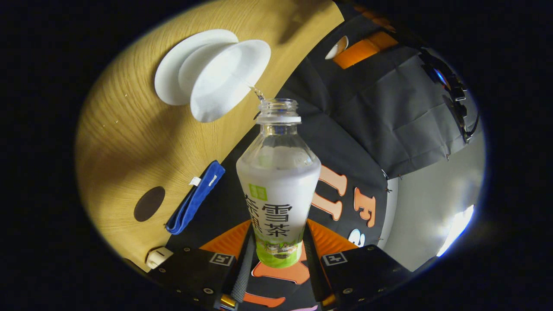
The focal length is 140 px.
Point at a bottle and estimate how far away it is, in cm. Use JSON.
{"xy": [279, 163], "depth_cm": 7.9}
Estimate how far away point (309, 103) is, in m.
0.881
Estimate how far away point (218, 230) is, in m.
0.440
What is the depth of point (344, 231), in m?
0.666
